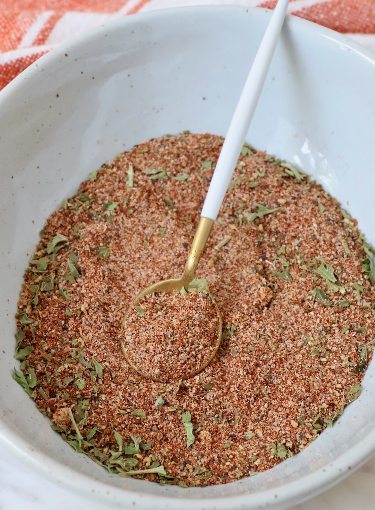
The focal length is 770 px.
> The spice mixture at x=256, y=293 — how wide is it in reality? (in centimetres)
10.0 centimetres wide.
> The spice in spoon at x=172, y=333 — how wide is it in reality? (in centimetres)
2.7 centimetres wide.
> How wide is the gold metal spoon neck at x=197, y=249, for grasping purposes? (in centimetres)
Roughly 0.4 centimetres.
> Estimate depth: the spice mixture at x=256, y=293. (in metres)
Looks like 0.214 metres.
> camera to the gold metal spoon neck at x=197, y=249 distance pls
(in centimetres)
21.4 centimetres or so.
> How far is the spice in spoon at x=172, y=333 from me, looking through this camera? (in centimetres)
20.3 centimetres, roughly.
